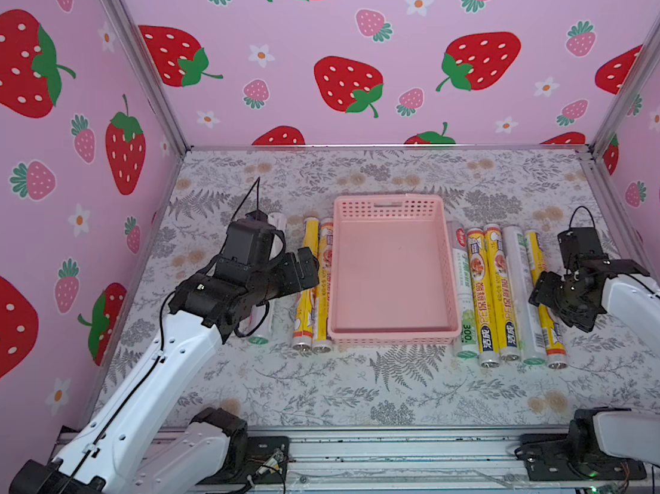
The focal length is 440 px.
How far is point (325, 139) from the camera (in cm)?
126.4
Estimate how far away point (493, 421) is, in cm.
79.7
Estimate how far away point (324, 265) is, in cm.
95.6
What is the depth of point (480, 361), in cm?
84.5
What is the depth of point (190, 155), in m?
1.227
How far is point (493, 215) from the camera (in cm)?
109.4
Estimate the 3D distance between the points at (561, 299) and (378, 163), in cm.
60.4
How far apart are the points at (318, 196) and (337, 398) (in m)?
0.487
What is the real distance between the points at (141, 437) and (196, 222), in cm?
69.6
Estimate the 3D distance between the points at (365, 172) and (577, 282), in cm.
64.6
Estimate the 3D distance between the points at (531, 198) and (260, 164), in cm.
73.3
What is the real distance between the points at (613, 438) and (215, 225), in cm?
89.8
